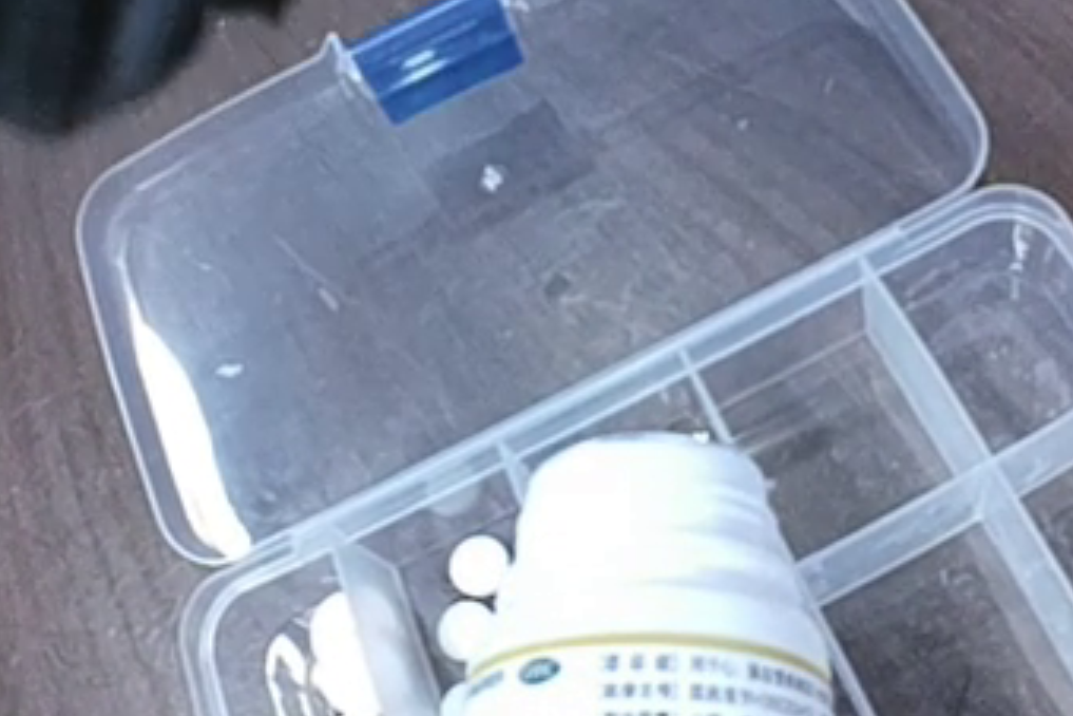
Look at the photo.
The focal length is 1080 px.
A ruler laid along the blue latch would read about 26 mm.
